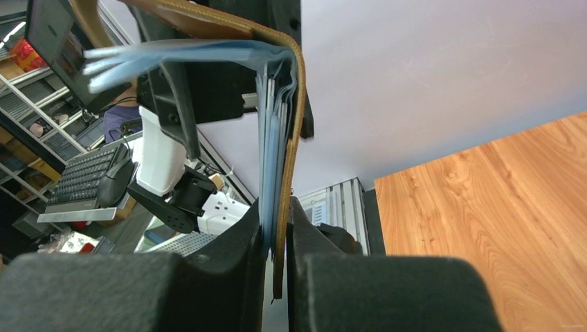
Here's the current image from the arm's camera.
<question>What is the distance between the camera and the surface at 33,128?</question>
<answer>3.548 m from the camera.</answer>
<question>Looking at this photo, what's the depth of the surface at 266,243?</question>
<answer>0.107 m from the camera.</answer>
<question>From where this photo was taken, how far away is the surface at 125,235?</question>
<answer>Maybe 3.367 m.</answer>
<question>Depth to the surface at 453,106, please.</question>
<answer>0.642 m or so.</answer>
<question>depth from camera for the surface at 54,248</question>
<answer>I'd say 3.108 m.</answer>
